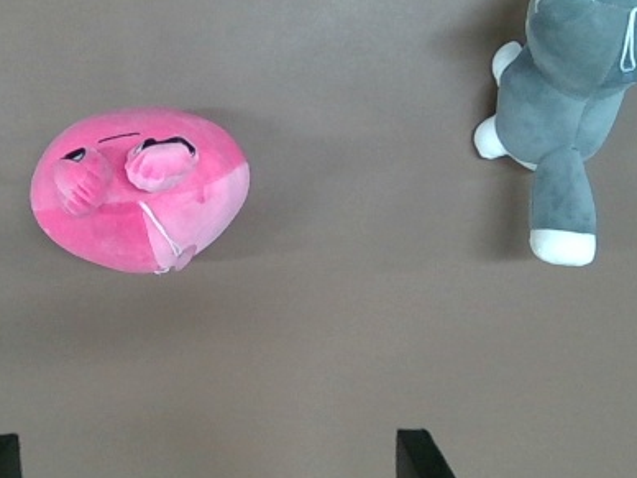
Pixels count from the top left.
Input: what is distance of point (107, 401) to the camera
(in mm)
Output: 671 millimetres or so.
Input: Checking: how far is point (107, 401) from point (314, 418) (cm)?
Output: Just about 22.3 centimetres.
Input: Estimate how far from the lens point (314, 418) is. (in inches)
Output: The depth is 27.3 inches.
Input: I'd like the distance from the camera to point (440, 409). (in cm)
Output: Looks like 70.4 centimetres.
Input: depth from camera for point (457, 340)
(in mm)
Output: It's 687 millimetres away.
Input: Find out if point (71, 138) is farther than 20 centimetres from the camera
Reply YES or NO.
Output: YES
